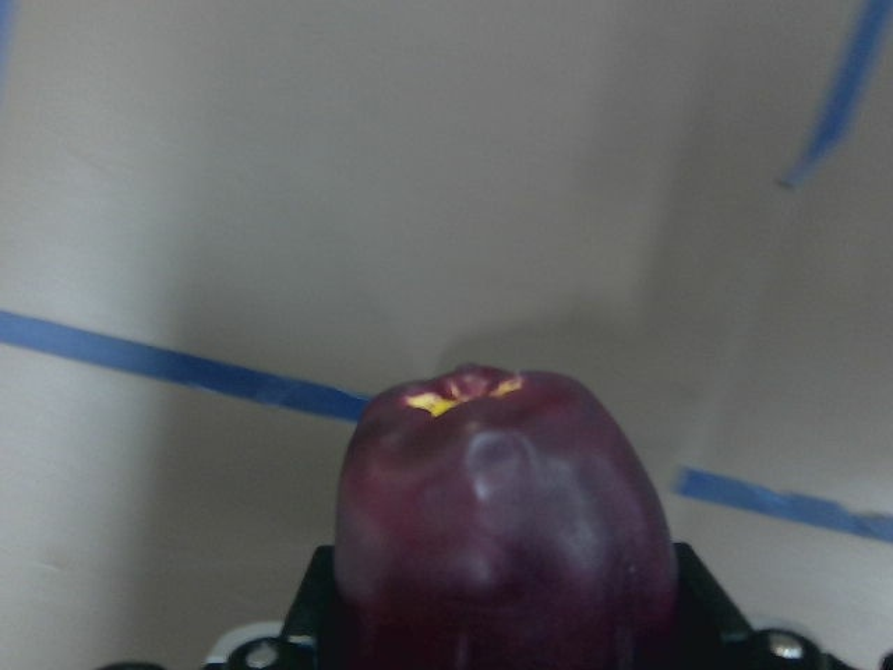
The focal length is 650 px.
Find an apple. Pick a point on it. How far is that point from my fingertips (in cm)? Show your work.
Where the fingertips would meet: pixel (500, 569), depth ~ 16.0 cm
Apple: pixel (504, 543), depth ~ 15.4 cm
Ahead = object depth - fingertip depth = 15.4 - 16.0 = -0.6 cm
Right of the fingertips ~ 0.0 cm
Down from the fingertips ~ -0.8 cm
Distance = sqrt(ahead**2 + right**2 + down**2) = sqrt((-0.6)**2 + 0.0**2 + (-0.8)**2) = 1.0 cm
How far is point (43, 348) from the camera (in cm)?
19.8
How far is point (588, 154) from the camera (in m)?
0.195
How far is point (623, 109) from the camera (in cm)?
19.3
